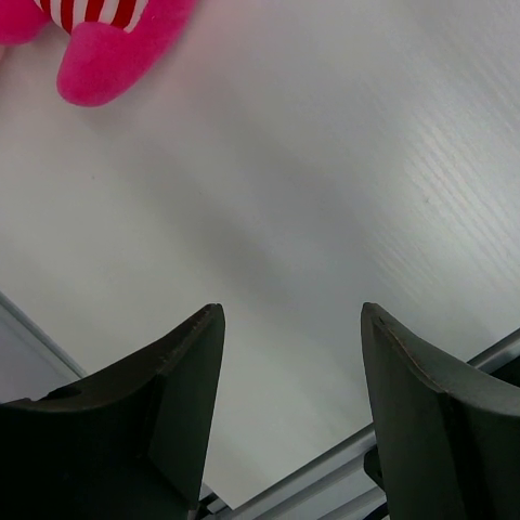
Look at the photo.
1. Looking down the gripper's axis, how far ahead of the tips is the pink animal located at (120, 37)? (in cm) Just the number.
13.6
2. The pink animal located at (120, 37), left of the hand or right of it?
left
